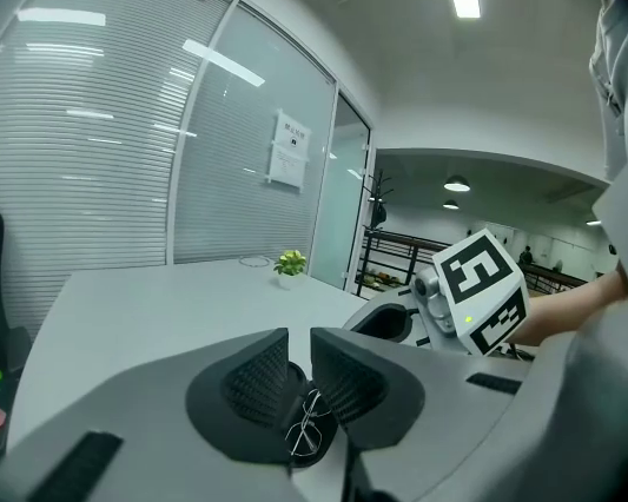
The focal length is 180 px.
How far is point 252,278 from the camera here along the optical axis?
735 millimetres

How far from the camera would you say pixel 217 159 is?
0.74 m

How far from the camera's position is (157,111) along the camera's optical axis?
0.45 meters

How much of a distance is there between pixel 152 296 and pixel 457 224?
5.52 metres

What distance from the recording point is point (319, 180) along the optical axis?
1399 millimetres

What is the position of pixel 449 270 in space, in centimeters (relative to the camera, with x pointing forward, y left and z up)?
(14.2, -12.3, -1.8)

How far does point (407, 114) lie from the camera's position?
1861 millimetres

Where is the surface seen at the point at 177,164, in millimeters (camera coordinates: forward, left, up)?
(595, 589, 376)

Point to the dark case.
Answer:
[295,396]

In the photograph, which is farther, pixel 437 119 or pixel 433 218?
pixel 433 218

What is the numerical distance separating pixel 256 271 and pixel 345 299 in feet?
1.43

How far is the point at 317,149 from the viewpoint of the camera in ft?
4.20

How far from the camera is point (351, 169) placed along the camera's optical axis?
6.057 feet

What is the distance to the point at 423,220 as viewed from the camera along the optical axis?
4310 mm

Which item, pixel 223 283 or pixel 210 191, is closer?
pixel 223 283

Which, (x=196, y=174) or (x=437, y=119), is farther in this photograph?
(x=437, y=119)

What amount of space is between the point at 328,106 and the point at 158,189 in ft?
4.65

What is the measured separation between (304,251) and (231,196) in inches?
30.21
